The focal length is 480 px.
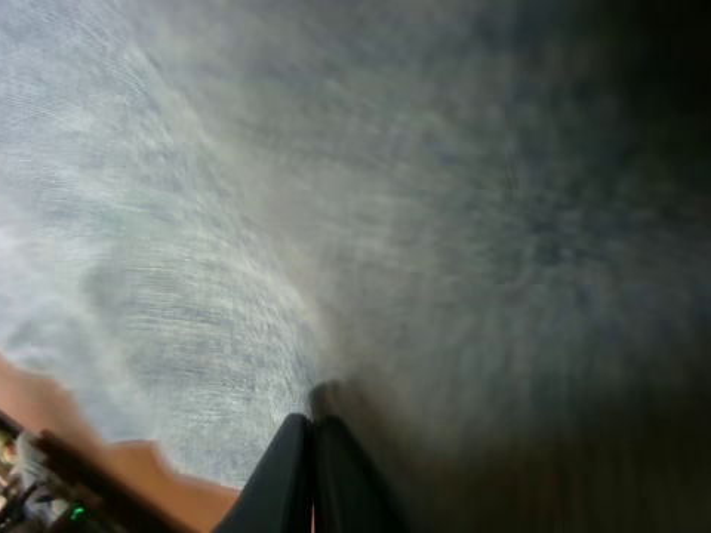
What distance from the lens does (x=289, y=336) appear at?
123 millimetres

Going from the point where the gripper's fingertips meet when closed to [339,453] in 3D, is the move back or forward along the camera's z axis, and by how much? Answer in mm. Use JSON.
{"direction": "back", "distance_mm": 21}

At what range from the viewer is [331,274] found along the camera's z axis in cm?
10.9

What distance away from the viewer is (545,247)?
8.3cm

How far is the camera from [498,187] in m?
0.081

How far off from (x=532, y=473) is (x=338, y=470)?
0.188 feet

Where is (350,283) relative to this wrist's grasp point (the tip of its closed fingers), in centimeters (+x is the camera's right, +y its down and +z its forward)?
(0.8, -3.1, 1.3)

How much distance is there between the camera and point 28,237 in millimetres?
190

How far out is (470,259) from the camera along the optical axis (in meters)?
0.091

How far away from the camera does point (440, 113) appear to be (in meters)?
0.079

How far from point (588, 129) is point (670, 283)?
26mm

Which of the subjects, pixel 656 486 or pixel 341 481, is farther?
pixel 656 486

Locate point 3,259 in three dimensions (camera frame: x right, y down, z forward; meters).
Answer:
(-0.169, -0.003, 0.215)

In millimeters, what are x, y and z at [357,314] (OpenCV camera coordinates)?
(0, 11, 109)

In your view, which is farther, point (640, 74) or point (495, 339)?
point (495, 339)

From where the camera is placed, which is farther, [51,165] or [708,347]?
[51,165]

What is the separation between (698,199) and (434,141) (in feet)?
0.123

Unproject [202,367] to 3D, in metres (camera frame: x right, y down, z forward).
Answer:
(-0.048, 0.032, 0.148)

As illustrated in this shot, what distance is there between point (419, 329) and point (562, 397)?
1.16 inches

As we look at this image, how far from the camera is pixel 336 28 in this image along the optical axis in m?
0.078

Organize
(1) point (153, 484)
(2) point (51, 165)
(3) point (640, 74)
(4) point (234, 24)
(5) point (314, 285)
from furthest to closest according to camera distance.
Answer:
1. (1) point (153, 484)
2. (2) point (51, 165)
3. (5) point (314, 285)
4. (4) point (234, 24)
5. (3) point (640, 74)

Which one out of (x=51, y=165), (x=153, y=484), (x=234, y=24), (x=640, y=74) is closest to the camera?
(x=640, y=74)

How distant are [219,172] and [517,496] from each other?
0.329 feet

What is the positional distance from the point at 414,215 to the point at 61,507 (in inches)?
19.67

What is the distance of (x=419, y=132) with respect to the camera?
0.083 meters

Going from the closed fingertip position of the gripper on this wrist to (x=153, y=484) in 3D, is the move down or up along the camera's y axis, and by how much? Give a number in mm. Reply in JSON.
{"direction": "down", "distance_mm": 129}

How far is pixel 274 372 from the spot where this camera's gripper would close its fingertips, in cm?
3.7
